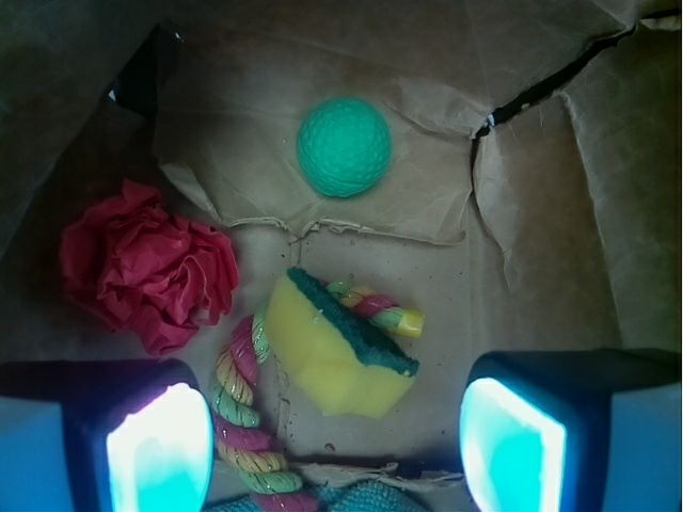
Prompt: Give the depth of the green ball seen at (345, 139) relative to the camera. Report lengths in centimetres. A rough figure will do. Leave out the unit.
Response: 14

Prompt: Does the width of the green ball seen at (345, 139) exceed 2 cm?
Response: Yes.

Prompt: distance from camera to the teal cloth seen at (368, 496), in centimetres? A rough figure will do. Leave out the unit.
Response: 14

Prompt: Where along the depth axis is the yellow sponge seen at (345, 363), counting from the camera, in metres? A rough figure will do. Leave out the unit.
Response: 0.11

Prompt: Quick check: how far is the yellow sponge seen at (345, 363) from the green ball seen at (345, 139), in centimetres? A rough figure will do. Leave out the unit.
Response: 8

